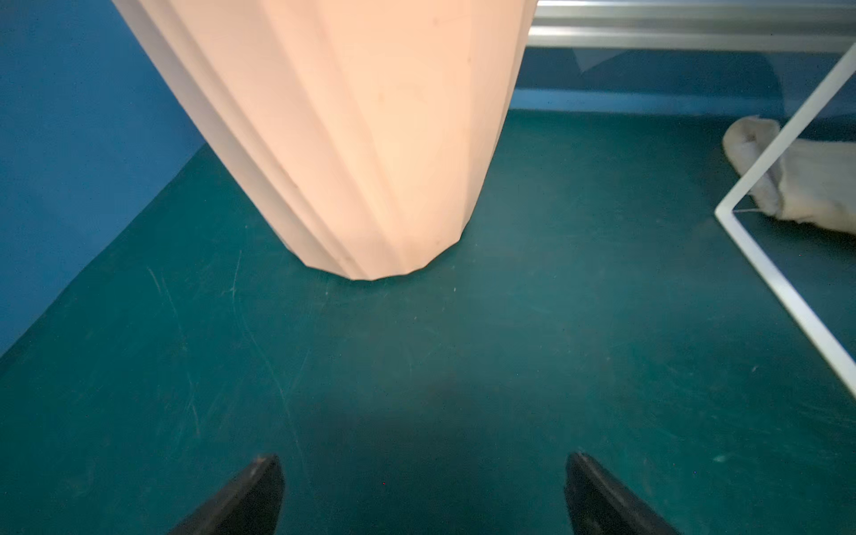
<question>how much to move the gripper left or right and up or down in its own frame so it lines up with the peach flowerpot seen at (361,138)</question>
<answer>Left by 2.1 cm / up by 8.3 cm.</answer>
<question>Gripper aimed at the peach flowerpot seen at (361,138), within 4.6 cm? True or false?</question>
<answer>False.</answer>
